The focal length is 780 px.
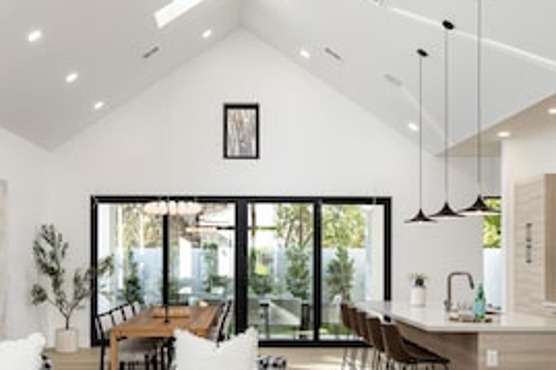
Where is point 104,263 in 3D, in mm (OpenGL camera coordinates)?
(-2483, -1125, -10978)

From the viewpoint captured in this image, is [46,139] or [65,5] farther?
[46,139]

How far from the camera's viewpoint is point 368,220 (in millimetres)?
11331

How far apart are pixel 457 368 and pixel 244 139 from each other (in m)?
5.72

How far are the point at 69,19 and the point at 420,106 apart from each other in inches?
168

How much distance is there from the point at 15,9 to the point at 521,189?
5.99 metres

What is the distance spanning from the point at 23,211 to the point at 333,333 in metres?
4.62

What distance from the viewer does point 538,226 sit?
29.2 feet

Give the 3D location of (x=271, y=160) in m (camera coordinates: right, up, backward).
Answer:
(-0.10, 0.34, -11.19)

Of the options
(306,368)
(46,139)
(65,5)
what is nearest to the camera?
(65,5)

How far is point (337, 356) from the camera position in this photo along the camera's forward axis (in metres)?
10.1

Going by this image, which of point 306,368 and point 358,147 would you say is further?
point 358,147

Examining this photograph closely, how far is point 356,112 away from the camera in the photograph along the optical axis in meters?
11.3

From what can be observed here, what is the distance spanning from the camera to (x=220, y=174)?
439 inches

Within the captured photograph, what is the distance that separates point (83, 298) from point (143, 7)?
15.1ft

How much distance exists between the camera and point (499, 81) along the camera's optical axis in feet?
24.3

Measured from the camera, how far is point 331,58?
32.8 feet

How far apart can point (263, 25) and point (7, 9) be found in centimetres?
478

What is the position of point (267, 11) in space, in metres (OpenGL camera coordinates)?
(-0.14, 2.14, -9.92)

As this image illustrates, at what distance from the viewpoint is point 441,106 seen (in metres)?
9.00

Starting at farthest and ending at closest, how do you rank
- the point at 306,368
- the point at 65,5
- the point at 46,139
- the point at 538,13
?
1. the point at 46,139
2. the point at 306,368
3. the point at 65,5
4. the point at 538,13

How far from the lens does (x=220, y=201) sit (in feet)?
36.6
